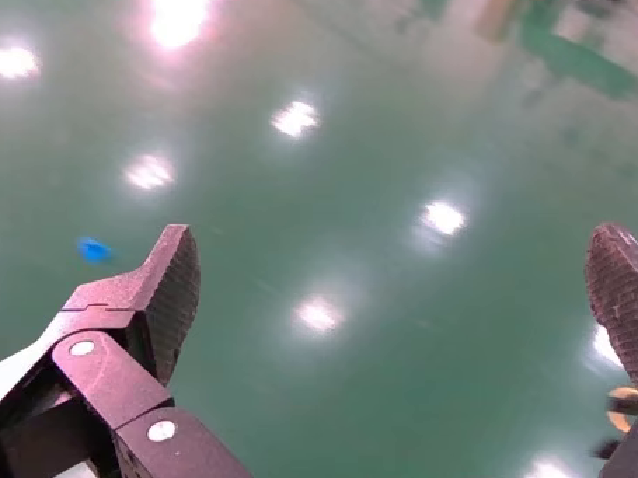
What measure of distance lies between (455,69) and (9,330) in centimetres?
251.2

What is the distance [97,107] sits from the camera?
1954 mm

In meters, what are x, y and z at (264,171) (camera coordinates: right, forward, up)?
(-0.172, 1.964, 0.217)

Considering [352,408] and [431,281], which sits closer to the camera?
[352,408]

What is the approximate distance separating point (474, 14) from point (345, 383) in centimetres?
326.0

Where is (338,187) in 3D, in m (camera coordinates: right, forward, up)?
(0.068, 2.031, 0.174)

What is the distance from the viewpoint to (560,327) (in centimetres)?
185.1

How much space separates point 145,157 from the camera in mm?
1842

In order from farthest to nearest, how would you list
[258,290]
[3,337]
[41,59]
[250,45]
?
[250,45] > [41,59] > [258,290] > [3,337]

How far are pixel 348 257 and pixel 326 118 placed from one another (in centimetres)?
75.4

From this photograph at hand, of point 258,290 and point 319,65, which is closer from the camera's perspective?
point 258,290

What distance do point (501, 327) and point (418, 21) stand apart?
2.302 meters

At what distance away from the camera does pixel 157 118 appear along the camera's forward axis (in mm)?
2004

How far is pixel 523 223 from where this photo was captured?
7.287ft

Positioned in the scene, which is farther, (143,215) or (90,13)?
(90,13)

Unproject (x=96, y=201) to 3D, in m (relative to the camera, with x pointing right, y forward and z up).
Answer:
(-0.590, 1.652, 0.102)

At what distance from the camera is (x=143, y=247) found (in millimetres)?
1580

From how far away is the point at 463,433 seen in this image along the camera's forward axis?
1.453 meters

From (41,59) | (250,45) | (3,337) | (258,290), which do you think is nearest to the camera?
(3,337)

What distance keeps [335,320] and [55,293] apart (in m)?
0.668

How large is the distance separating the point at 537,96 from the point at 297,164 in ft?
5.885

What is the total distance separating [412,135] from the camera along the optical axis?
245.0 centimetres

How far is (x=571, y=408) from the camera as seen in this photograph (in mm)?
1617
